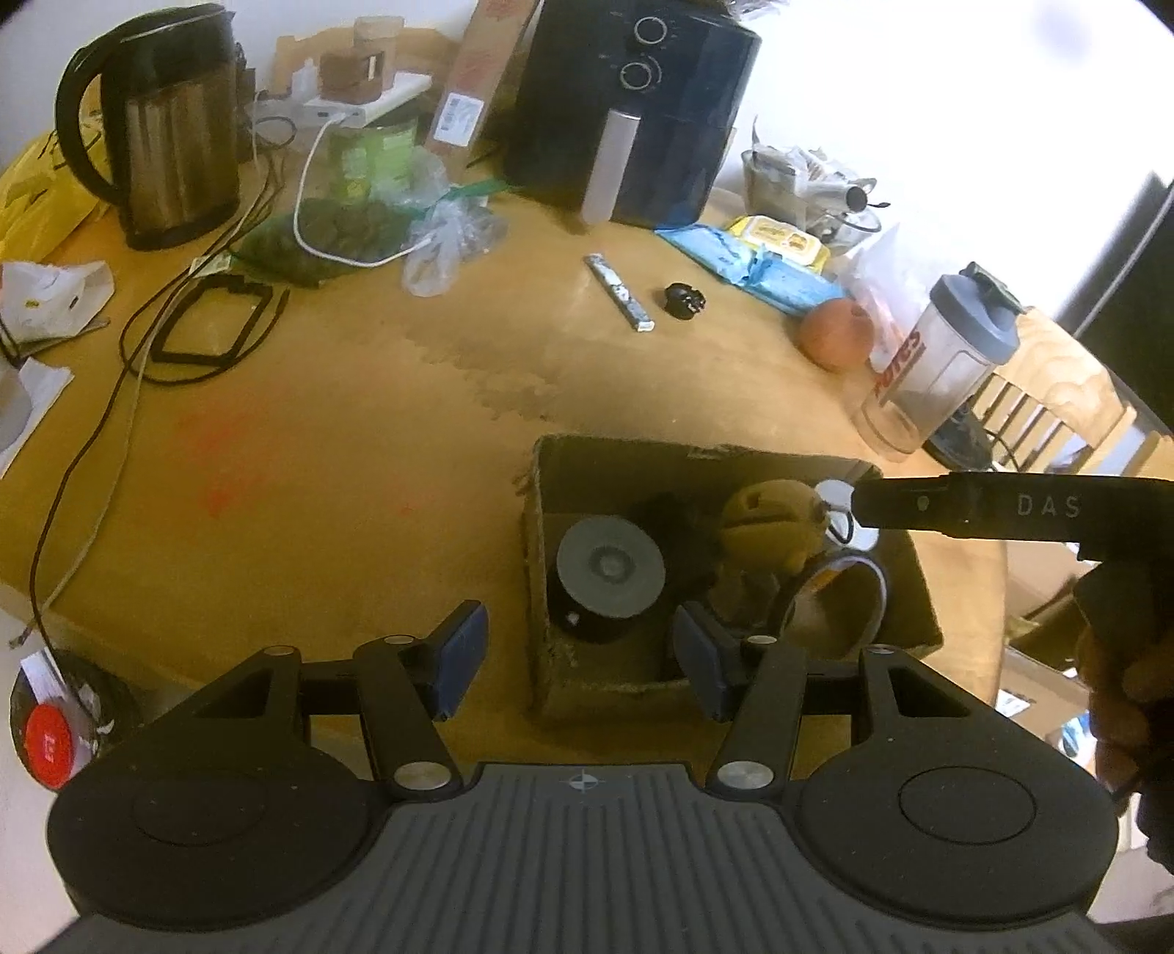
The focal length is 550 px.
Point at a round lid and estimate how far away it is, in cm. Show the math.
Location: (609, 564)
Endpoints: (565, 533), (655, 600)
Span in pixels = √((655 − 565)² + (600 − 533)²) = 112 px
Actual span ≈ 5.7 cm
Depth = focal length × actual span ÷ span in pixels = 550 × 5.7 ÷ 112 = 28.0 cm
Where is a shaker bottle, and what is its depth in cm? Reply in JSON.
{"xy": [963, 332], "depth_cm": 33.6}
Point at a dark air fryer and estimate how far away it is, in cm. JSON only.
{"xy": [629, 94], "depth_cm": 44.9}
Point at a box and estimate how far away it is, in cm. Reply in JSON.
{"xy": [580, 478], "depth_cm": 30.5}
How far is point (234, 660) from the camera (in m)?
0.237
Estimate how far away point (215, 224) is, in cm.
43.9
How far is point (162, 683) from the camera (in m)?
0.215
